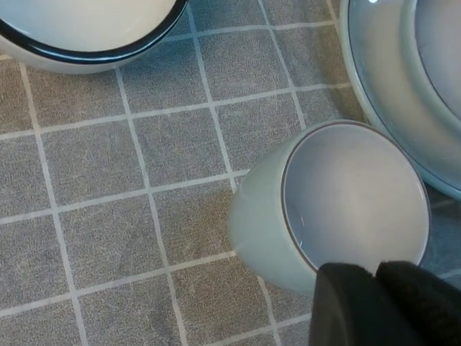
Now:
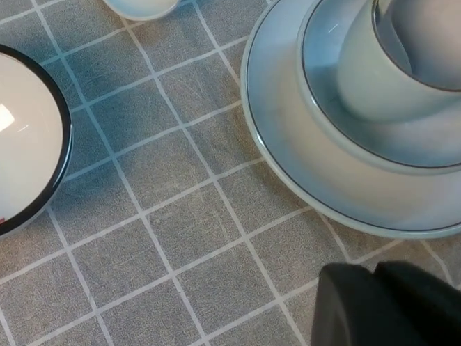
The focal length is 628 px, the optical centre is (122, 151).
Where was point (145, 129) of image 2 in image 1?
[231, 17]
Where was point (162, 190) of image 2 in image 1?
[237, 85]
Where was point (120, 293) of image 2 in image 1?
[175, 178]
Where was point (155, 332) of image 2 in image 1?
[204, 228]
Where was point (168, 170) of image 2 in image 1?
[246, 67]
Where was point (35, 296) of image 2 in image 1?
[85, 155]
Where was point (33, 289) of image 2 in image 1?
[85, 147]
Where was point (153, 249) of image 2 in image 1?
[217, 143]
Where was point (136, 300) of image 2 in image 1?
[191, 190]
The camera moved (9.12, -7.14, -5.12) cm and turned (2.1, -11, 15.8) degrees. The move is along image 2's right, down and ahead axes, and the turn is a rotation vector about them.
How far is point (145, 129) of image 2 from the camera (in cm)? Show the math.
Same point in image 1: (231, 17)
Lens distortion: small
Without the rotation = (231, 17) rotated by (-2.1, 11, -15.8) degrees = (318, -8)
Shift in x = 318 - 145 = 173 px
Pixels from centre = 318 - 122 = 196 px
Depth = (focal length · move right - pixels from centre · move ahead) / shift = (628 · 9.12 - 196 · (-5.12)) / 173 = (5727.36 - (-1003.52)) / 173 = 6730.88 / 173 = 38.9 cm
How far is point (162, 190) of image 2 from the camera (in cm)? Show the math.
Same point in image 1: (237, 85)
Lens distortion: small
Without the rotation = (237, 85) rotated by (-2.1, 11, -15.8) degrees = (345, 58)
Shift in x = 345 - 162 = 183 px
Pixels from centre = 345 - 122 = 223 px
Depth = (focal length · move right - pixels from centre · move ahead) / shift = (628 · 9.12 - 223 · (-5.12)) / 183 = (5727.36 - (-1141.76)) / 183 = 6869.12 / 183 = 37.5 cm
